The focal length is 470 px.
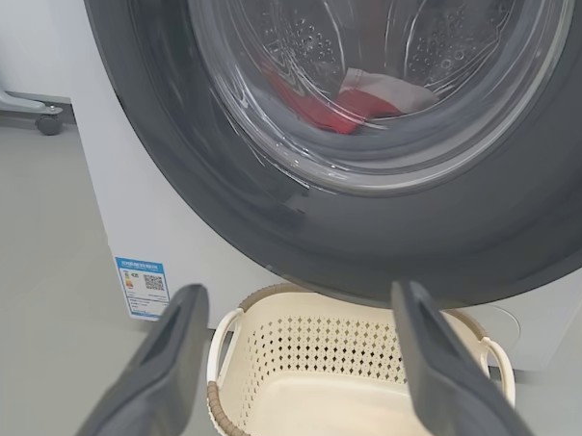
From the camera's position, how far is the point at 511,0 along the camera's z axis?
0.40m

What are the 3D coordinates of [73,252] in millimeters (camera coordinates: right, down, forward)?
(-388, 63, 842)

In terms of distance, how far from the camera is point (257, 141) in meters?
0.47

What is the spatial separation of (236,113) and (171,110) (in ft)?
0.20

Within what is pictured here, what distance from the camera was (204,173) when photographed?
0.48 metres

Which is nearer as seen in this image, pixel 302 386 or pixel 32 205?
pixel 302 386

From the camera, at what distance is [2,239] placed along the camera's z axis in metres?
0.86

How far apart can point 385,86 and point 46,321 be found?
1.923 feet

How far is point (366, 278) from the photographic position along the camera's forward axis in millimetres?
425

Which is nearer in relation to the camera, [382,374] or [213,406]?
[213,406]

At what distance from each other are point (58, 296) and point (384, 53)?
608 millimetres

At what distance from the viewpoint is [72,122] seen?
50.66 inches

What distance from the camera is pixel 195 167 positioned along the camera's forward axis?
478mm

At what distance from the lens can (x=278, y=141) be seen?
1.566 feet

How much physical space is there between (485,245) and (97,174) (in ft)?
1.40

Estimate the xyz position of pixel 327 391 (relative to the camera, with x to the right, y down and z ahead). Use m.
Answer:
(0.047, 0.227, 0.605)

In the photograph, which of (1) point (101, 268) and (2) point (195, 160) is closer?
(2) point (195, 160)

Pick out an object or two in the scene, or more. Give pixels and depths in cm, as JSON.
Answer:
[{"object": "clothes", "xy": [357, 107], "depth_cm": 52.8}]
